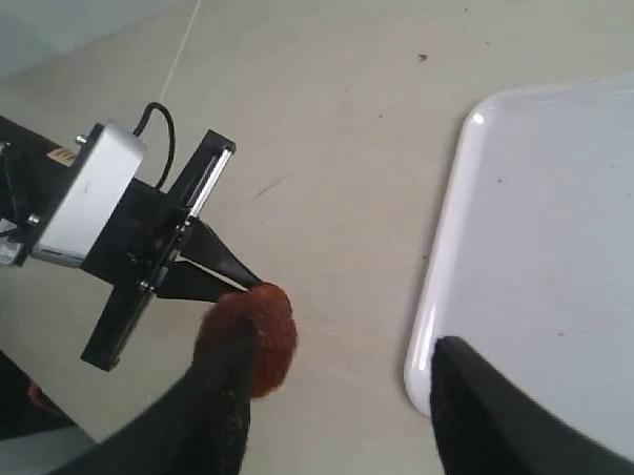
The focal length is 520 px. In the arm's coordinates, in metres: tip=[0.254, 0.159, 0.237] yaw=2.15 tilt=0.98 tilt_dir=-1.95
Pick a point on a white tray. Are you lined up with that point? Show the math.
White tray: at (550, 270)
Where the gripper would land if lowered straight down: (618, 423)
Gap right in the picture ≈ -0.025 m
Gap up in the picture ≈ 0.100 m
Picture right, in the arm's axes = (cos(yaw), sin(yaw)) = (cos(2.15), sin(2.15)) = (-0.547, 0.837)
Picture up, in the arm's axes = (-sin(yaw), cos(yaw)) = (-0.837, -0.547)
Move = gap right * picture right + gap up * picture up = -0.025 * (-0.547, 0.837) + 0.100 * (-0.837, -0.547) = (-0.070, -0.076) m
Target = tip + move = (0.254, 0.159) + (-0.070, -0.076) = (0.184, 0.083) m
Length of the move = sqrt((-0.070)^2 + (-0.076)^2) = 0.103 m
Lined up (within 0.02 m)? 0.103 >= 0.02, so no
